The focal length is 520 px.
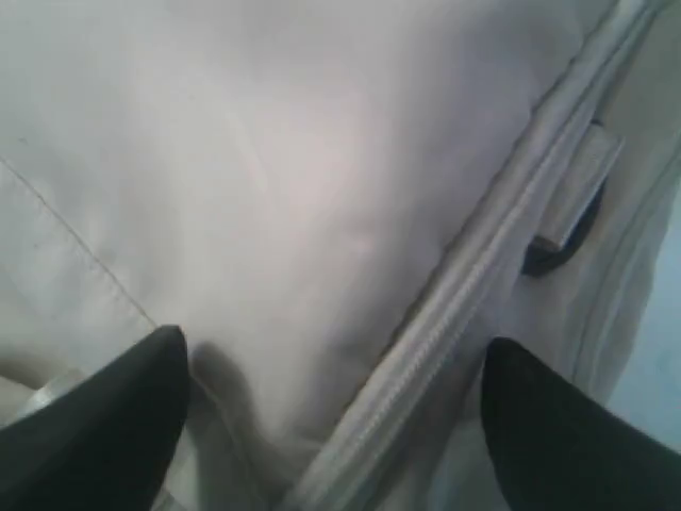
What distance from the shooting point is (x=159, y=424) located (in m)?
0.10

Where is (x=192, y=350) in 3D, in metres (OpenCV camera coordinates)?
(-0.036, 0.028, 0.128)

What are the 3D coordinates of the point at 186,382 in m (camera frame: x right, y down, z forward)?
(-0.034, 0.033, 0.117)

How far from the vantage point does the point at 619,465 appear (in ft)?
0.23

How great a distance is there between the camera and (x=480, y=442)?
0.12 m

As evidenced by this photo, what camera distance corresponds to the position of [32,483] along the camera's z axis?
6.1 centimetres

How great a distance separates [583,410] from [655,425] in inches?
13.21

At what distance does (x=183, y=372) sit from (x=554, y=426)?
0.242 feet

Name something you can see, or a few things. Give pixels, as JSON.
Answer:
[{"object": "closed zipper", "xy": [458, 309]}]

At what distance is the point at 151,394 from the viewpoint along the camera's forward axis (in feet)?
0.32

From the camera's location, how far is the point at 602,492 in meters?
0.07

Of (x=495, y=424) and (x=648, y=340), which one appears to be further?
(x=648, y=340)

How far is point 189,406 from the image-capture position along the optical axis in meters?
0.12

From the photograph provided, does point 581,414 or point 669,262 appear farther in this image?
point 669,262

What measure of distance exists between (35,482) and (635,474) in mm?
75

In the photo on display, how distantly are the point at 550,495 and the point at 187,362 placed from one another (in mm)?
77

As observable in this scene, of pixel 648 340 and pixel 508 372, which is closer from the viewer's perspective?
pixel 508 372

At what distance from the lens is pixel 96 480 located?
0.252ft
